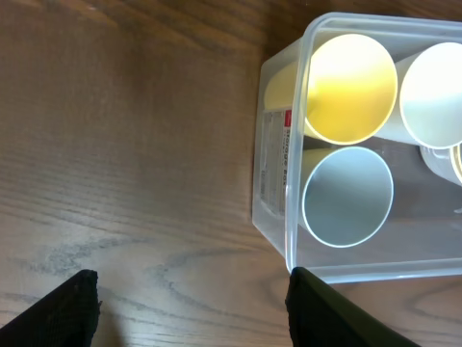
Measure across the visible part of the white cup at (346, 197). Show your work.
True size ≈ 7.8 cm
Opposite edges: (344, 247), (349, 146)
Apparent size = √((349 - 344)² + (247 - 146)²) = 101 px
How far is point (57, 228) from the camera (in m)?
0.281
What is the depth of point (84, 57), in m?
0.264
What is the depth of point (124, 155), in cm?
28.3
